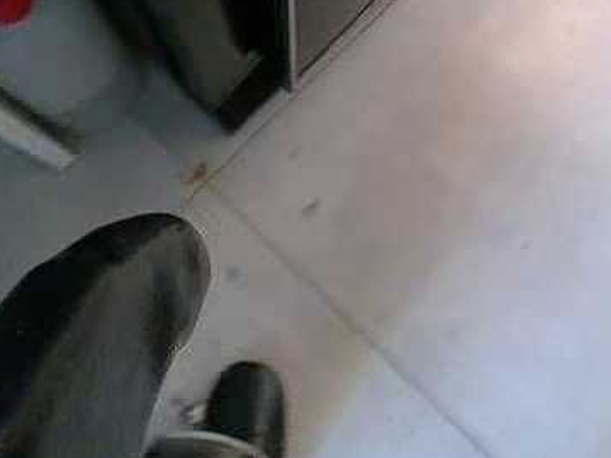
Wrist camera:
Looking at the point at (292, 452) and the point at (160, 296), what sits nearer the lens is the point at (160, 296).
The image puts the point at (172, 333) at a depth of 100 mm.
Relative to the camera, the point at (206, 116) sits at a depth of 679 mm.
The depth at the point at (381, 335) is 657 mm.
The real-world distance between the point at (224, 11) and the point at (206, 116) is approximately 213 mm.
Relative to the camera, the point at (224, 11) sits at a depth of 474 mm.
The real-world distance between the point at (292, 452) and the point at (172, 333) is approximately 577 mm.
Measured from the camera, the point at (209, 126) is 679 mm away.
